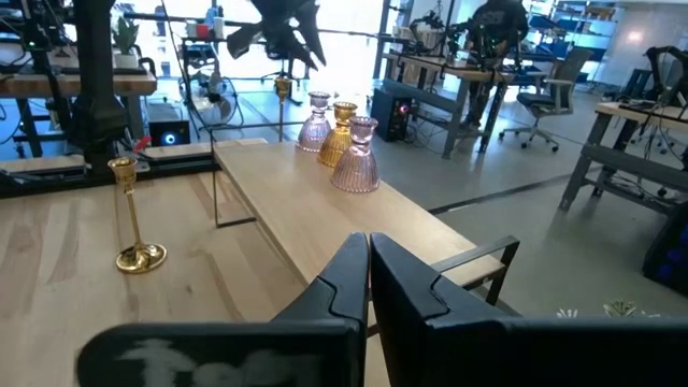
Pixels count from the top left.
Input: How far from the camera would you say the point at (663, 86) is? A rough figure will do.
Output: 2.3 metres
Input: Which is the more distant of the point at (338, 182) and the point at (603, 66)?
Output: the point at (603, 66)
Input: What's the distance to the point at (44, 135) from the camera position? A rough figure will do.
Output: 2.4 metres
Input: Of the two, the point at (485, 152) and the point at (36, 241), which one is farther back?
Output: the point at (485, 152)
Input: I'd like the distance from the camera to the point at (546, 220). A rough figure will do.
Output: 2.5 metres
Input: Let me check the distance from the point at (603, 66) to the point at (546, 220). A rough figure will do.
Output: 3.5 metres
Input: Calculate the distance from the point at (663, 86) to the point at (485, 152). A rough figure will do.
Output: 1.6 metres
